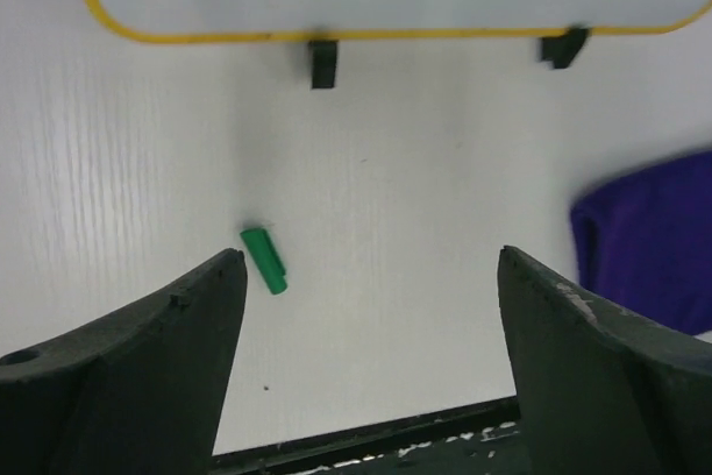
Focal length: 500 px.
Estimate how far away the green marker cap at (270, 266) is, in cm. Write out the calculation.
Real size ≈ 4.2 cm
Opposite edges: (251, 228), (283, 292)
Size in the image = √((283 - 251)² + (292 - 228)²) = 72 px
Distance from the camera = focal length × real size / size in the image = 500 × 4.2 / 72 = 29.2 cm
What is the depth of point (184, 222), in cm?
27.8
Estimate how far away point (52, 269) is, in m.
0.262
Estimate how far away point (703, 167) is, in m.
0.367
